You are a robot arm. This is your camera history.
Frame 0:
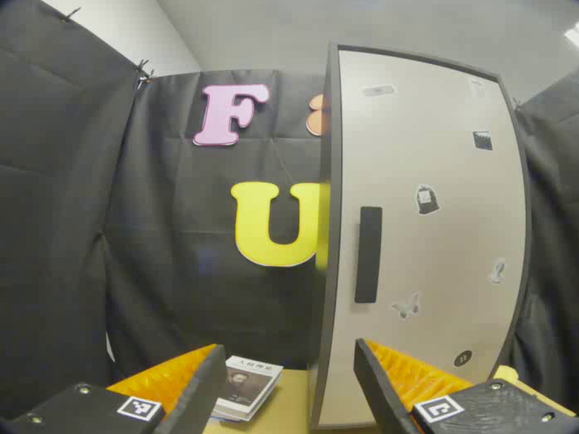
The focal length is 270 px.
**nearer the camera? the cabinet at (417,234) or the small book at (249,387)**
the cabinet

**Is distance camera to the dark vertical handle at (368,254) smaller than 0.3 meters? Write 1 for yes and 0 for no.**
0

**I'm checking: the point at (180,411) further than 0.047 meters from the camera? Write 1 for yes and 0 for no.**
1

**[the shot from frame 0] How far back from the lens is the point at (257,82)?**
1.231 meters

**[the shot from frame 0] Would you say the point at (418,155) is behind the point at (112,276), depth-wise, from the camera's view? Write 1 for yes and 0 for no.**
0

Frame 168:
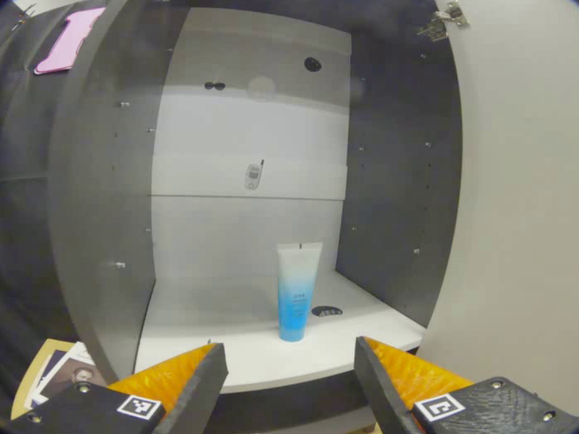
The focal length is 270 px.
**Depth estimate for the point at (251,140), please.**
0.482 meters

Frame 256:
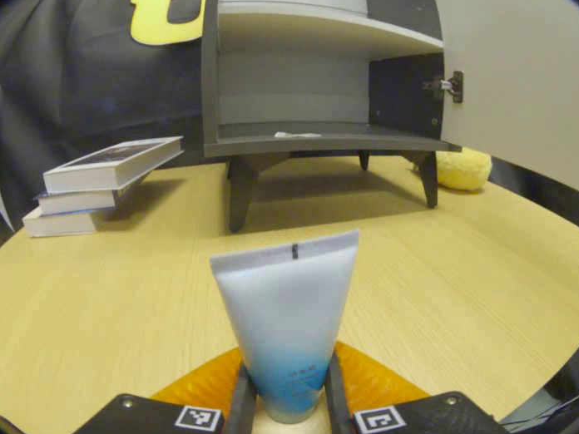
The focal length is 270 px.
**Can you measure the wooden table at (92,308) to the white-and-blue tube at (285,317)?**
0.247 meters

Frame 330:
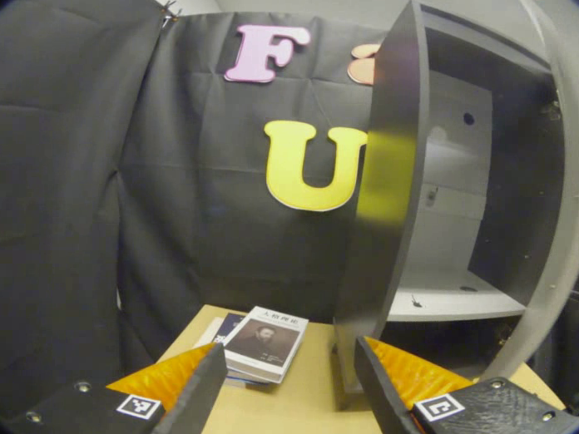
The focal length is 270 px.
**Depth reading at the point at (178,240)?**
0.864 meters

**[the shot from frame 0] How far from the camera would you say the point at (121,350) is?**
0.853 meters

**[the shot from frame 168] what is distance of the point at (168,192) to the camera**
0.440 meters

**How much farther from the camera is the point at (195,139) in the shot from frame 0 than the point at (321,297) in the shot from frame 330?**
0.205 meters

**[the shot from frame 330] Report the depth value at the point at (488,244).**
0.585 meters

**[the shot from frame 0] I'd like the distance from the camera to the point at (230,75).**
1.237 meters

